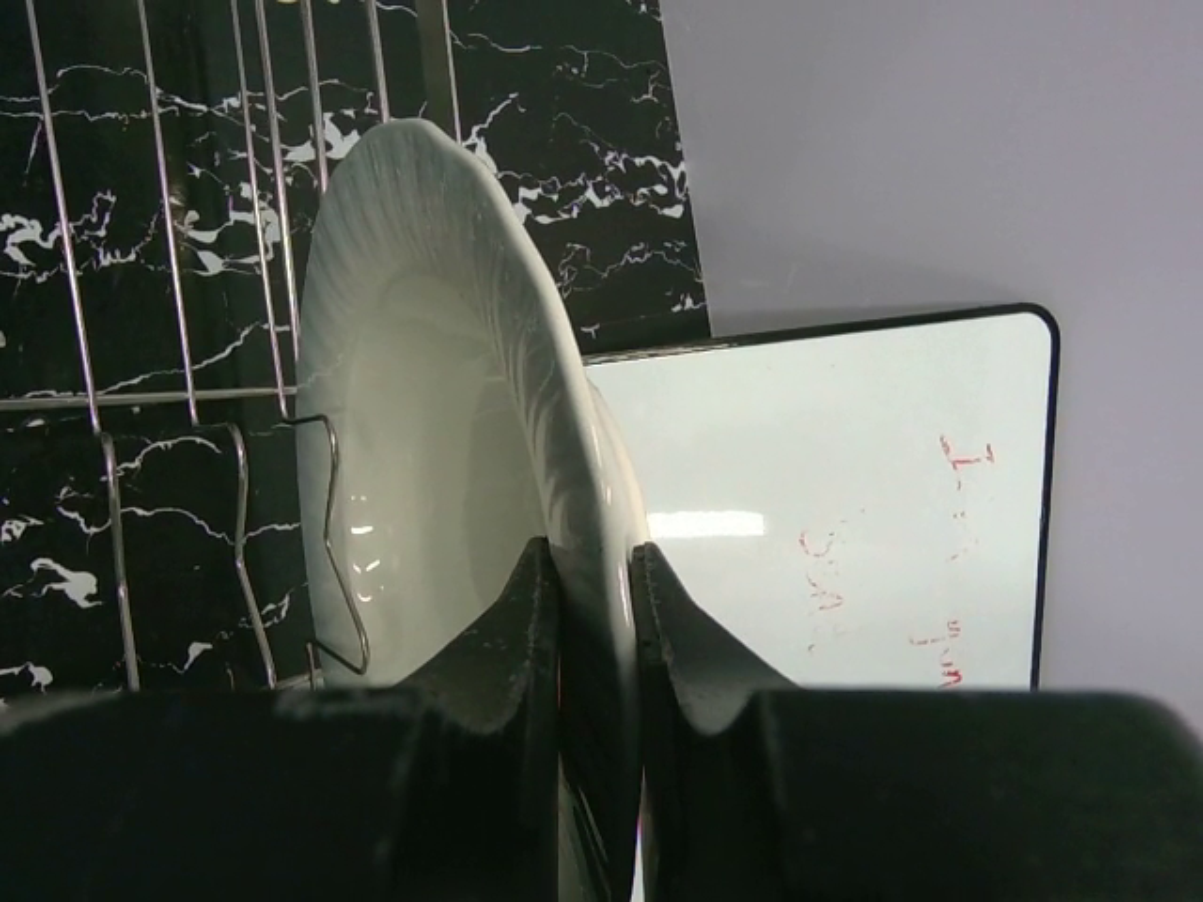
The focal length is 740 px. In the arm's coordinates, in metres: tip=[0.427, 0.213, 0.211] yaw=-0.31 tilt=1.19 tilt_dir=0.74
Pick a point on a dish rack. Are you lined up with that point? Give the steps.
Dish rack: pixel (31, 404)
Going straight down, the gripper lands at: (200, 536)
Error right in the picture ≈ -0.053 m
Error up in the picture ≈ 0.044 m
Picture right, in the arm's axes = (cos(yaw), sin(yaw)) = (cos(-0.31), sin(-0.31)) = (0.952, -0.305)
Picture up, in the arm's axes = (-sin(yaw), cos(yaw)) = (0.305, 0.952)
Move = error right × picture right + error up × picture up = -0.053 × (0.952, -0.305) + 0.044 × (0.305, 0.952) = (-0.037, 0.058) m
Goal = tip + move = (0.427, 0.213) + (-0.037, 0.058) = (0.390, 0.271) m
Length of the move = √((-0.037)² + 0.058²) = 0.069 m
Lined up (within 0.02 m)? 0.069 ≥ 0.02, so no
